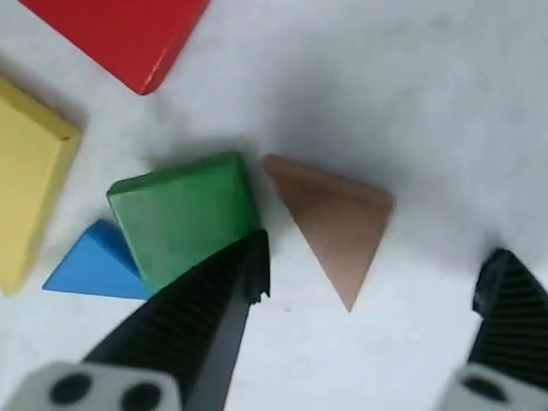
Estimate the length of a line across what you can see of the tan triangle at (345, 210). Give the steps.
True size: about 2.6 cm
Endpoints: (304, 235), (382, 189)
Size in the image = sqrt((382 - 304)^2 + (235 - 189)^2) = 91 px
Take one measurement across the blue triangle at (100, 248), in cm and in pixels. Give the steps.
True size: about 2.4 cm
Endpoints: (96, 294), (103, 220)
Size in the image = sqrt((103 - 96)^2 + (294 - 220)^2) = 74 px
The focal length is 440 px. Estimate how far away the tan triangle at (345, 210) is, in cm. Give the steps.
Distance from the camera = focal length * true size / size in the image = 440 * 2.6 / 91 = 12.6 cm
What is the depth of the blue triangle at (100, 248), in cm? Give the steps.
Distance from the camera = focal length * true size / size in the image = 440 * 2.4 / 74 = 14.3 cm
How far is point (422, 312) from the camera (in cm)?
13.2
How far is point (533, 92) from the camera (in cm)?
10.4
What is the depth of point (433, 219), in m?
0.12
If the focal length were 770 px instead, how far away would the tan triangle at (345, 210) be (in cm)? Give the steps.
Distance from the camera = focal length * true size / size in the image = 770 * 2.6 / 91 = 22.0 cm
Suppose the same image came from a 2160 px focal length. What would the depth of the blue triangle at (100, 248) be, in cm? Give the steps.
Distance from the camera = focal length * true size / size in the image = 2160 * 2.4 / 74 = 70.1 cm
